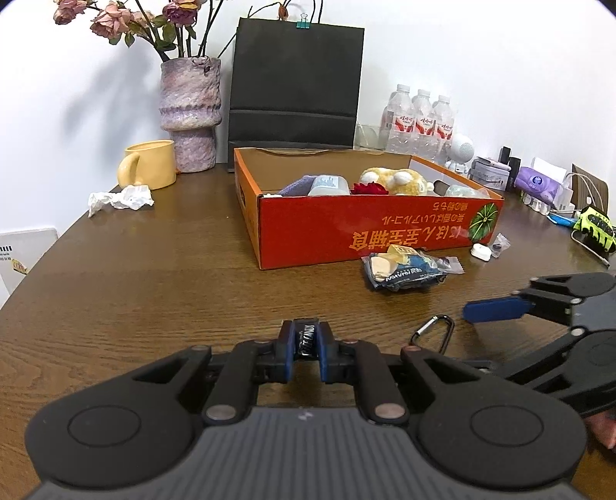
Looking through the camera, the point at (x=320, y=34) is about 17 inches away.
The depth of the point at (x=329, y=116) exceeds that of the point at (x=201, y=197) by 4 inches.
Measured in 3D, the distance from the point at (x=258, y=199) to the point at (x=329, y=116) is 15 inches.
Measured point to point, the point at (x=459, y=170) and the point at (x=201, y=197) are 26 inches apart.
